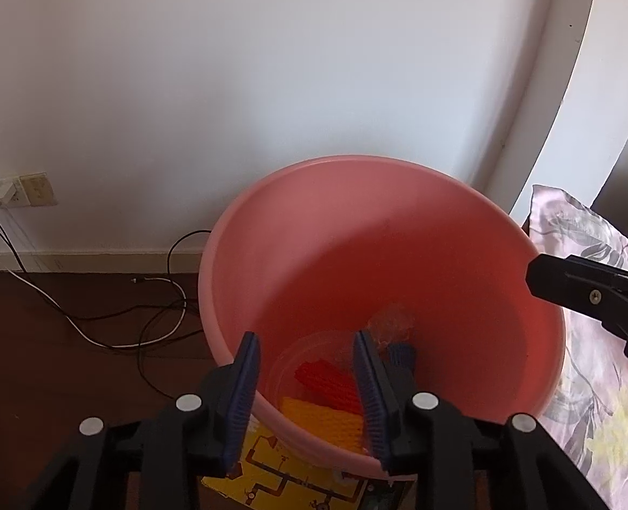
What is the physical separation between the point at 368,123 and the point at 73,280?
83.5cm

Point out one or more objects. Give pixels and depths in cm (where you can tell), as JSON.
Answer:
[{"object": "red foam net", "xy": [325, 375]}, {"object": "wall socket", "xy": [20, 195]}, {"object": "yellow foam net", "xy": [322, 422]}, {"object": "pink flowered cloth", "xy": [597, 419]}, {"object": "pink plastic basin", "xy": [447, 236], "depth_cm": 25.9}, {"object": "yellow printed box", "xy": [306, 489], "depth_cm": 28.0}]

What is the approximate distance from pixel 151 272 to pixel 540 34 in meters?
1.03

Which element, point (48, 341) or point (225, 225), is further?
point (48, 341)

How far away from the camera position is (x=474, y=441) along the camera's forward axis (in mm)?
64

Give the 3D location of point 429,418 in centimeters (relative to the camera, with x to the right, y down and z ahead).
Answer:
(2.7, 3.8, 6.8)

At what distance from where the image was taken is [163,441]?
6.1cm

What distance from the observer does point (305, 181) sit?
0.24 metres

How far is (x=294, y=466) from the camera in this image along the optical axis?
0.30 meters

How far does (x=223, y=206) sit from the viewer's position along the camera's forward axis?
0.67 meters

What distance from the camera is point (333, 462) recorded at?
0.359ft

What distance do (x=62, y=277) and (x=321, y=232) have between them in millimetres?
855

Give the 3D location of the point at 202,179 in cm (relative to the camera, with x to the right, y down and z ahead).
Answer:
(-21.9, -14.8, 61.8)

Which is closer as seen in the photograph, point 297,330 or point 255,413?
point 255,413

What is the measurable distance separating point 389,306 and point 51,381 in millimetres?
763

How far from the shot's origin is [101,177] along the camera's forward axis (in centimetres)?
57.3

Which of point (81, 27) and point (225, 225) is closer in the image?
point (225, 225)

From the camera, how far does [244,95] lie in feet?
1.66
